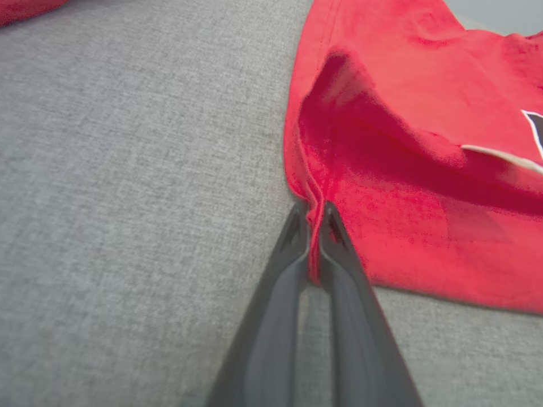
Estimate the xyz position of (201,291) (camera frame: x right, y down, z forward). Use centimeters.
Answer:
(-2.1, 2.6, 8.6)

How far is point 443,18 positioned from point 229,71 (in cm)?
17.7

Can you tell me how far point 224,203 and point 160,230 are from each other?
0.022 m

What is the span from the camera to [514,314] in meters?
0.093

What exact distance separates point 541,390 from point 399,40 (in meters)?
0.197

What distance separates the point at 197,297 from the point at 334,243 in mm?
44

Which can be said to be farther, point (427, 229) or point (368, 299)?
point (427, 229)

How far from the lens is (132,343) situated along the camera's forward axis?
0.079m

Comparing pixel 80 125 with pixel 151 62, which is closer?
pixel 80 125

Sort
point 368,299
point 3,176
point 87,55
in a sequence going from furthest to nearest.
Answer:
point 87,55 → point 3,176 → point 368,299

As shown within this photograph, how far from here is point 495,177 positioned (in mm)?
104

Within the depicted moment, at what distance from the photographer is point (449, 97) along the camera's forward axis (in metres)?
0.149

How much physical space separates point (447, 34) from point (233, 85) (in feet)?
0.559

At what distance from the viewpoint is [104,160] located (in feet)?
0.336

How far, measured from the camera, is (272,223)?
9.8cm

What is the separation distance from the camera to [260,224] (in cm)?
9.8

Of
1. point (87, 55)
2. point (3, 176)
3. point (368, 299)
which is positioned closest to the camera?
point (368, 299)

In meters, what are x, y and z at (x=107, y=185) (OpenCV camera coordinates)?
(-0.055, -0.006, 0.099)

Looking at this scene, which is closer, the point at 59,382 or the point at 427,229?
the point at 59,382

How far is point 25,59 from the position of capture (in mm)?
122

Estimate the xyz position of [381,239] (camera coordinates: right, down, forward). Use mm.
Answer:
(41, 14, 99)

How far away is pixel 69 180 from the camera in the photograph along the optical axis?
9.8 cm

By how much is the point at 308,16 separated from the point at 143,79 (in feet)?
0.362
